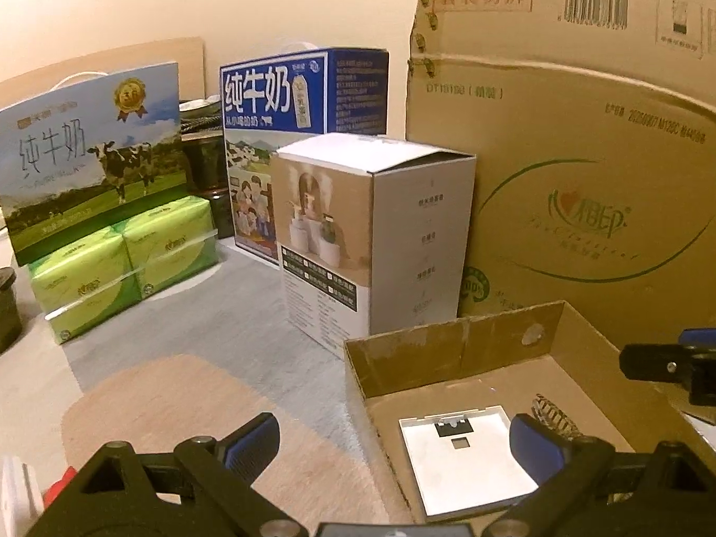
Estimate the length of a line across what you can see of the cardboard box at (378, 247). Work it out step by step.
True size ≈ 17.6 cm
Opposite edges: (277, 237), (463, 257)
Size in the image = √((463 - 277)² + (257 - 237)²) = 187 px
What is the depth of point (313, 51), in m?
0.313
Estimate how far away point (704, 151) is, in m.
0.204
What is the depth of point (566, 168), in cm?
28.4
